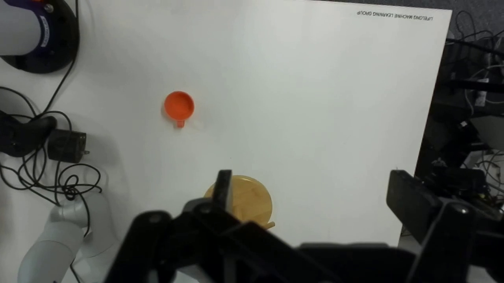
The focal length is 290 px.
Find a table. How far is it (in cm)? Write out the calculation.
Pixel: (315, 98)
Endpoints: (63, 111), (424, 128)
Size in the image = sqrt((424 - 63)^2 + (128 - 111)^2) = 361 px
True size ≈ 77.9 cm
Depth = focal length * true size / size in the image = 290 * 77.9 / 361 = 62.6 cm
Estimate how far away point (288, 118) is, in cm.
62.2
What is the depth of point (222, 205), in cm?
12.4
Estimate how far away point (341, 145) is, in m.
0.647
